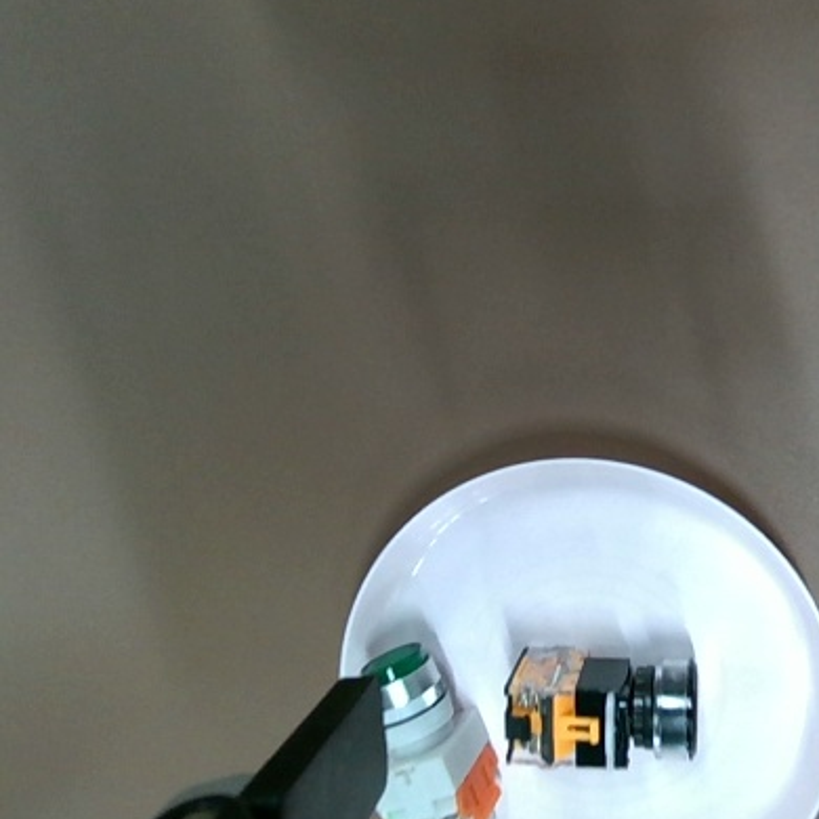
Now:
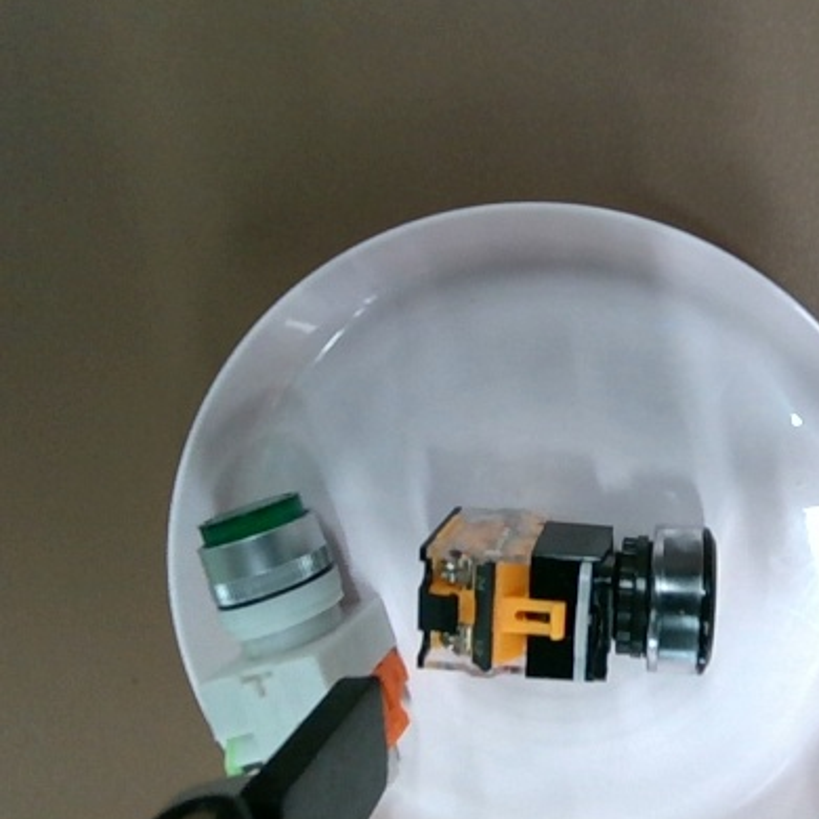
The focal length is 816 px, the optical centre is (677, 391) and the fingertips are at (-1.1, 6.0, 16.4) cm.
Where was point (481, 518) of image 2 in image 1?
[542, 656]
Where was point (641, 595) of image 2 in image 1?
[647, 709]
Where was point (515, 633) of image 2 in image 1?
[568, 739]
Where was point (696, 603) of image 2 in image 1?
[683, 713]
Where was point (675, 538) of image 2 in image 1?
[669, 668]
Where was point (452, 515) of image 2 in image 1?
[523, 655]
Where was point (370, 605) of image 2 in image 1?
[471, 714]
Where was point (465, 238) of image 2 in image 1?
[522, 479]
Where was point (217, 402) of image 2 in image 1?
[368, 587]
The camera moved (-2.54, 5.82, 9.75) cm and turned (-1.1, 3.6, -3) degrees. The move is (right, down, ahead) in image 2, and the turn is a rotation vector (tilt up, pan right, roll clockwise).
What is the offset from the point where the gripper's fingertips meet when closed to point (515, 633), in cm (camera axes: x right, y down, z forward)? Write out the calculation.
In image 1: (568, 739)
Lens distortion: small
Corrected for the turn = (568, 739) rotated by (1.1, -3.6, 3) degrees = (499, 717)
Disparity in y = 717 - 633 = 84 px
Pixels from centre = 717 - 391 = 326 px
Depth = (focal length * move down - pixels from centre * move ahead) / disparity = (816 * 5.82 - 326 * 9.75) / 84 = (4749.12 - 3178.5) / 84 = 1570.62 / 84 = 18.7 cm
Right of the camera = (x - centre x) * depth / focal length = (515 - 677) * 18.7 / 816 = -3.7 cm
Down from the camera = (y - centre y) * depth / focal length = (633 - 391) * 18.7 / 816 = 5.5 cm
Offset = (right, down, depth) - fingertips = (-3.7, 5.5, 18.7) - (-1.1, 6.0, 16.4) = (-2.6, -0.5, 2.3) cm
Between the fingers? no
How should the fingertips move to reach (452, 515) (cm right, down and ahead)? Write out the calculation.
In image 1: (523, 655)
Lens distortion: small
Corrected for the turn = (523, 655) rotated by (1.1, -3.6, 3) degrees = (457, 632)
Disparity in y = 632 - 515 = 117 px
Pixels from centre = 632 - 391 = 241 px
Depth = (focal length * move down - pixels from centre * move ahead) / disparity = (816 * 5.82 - 241 * 9.75) / 117 = (4749.12 - 2349.75) / 117 = 2399.37 / 117 = 20.5 cm
Right of the camera = (x - centre x) * depth / focal length = (452 - 677) * 20.5 / 816 = -5.7 cm
Down from the camera = (y - centre y) * depth / focal length = (515 - 391) * 20.5 / 816 = 3.1 cm
Offset = (right, down, depth) - fingertips = (-5.7, 3.1, 20.5) - (-1.1, 6.0, 16.4) = (-4.6, -2.9, 4.1) cm
Between the fingers? no
